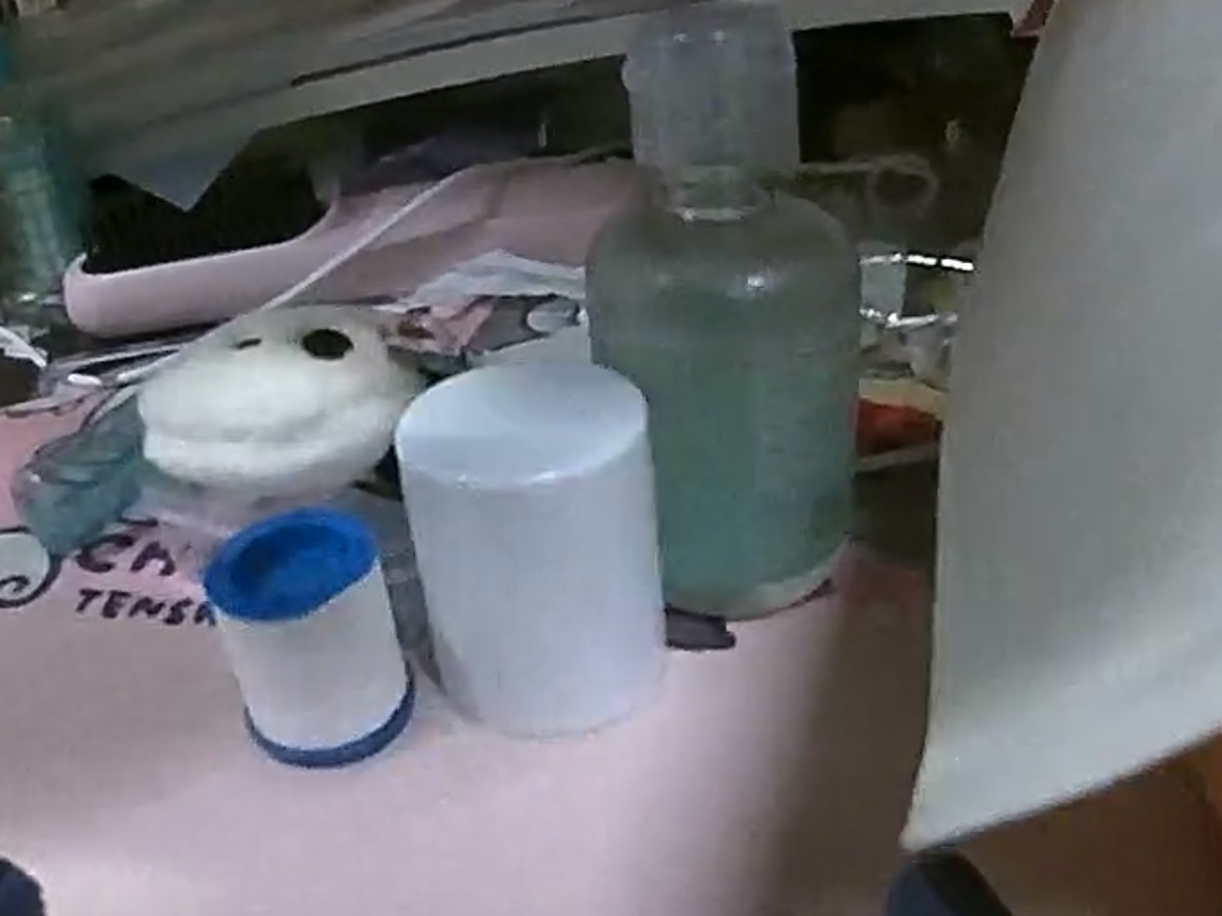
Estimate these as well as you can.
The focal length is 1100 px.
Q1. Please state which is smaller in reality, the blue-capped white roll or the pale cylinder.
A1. The blue-capped white roll.

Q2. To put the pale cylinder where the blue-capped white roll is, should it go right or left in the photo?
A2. Left.

